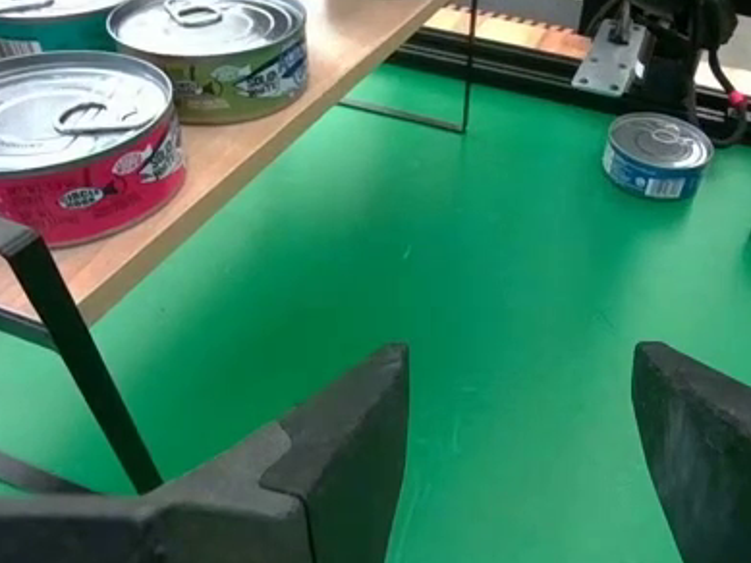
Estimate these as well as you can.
(1) After flipping this image so left swaps with right, is the tin seen at (33, 2) on the right or left?
Solution: right
(2) Would the tin seen at (33, 2) be cut away before the middle if you cropped the photo bit by bit from its right side?
Solution: no
